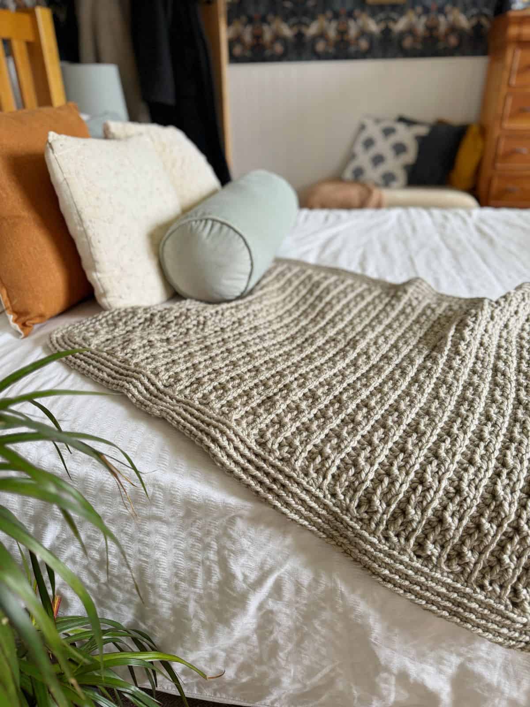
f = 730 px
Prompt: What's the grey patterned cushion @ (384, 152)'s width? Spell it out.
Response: forty-eight centimetres

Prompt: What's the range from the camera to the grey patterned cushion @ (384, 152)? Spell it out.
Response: three hundred seventy-one centimetres

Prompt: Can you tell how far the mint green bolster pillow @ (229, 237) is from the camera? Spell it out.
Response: one hundred ninety-one centimetres

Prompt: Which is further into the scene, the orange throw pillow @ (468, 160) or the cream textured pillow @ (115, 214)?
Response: the orange throw pillow

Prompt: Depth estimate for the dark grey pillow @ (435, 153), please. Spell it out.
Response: three hundred sixty centimetres

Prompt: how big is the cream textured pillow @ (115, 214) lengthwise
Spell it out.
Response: forty-five centimetres

